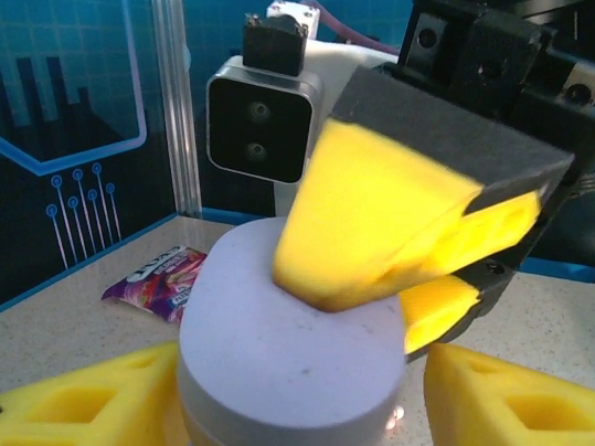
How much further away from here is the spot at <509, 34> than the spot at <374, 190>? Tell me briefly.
Approximately 23 millimetres.
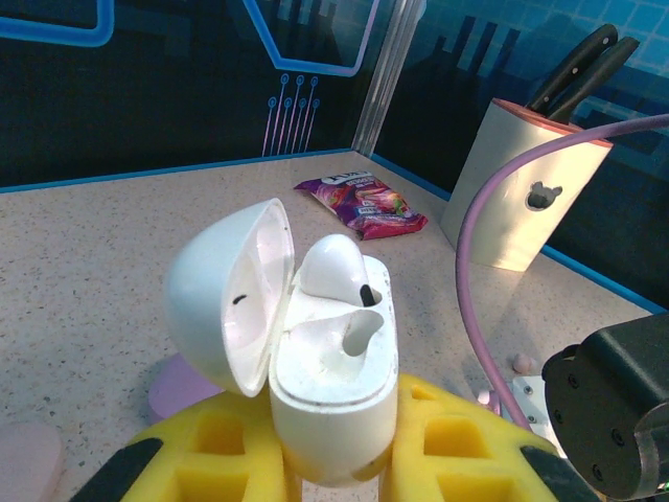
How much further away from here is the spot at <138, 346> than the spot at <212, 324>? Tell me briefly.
Approximately 247 millimetres.
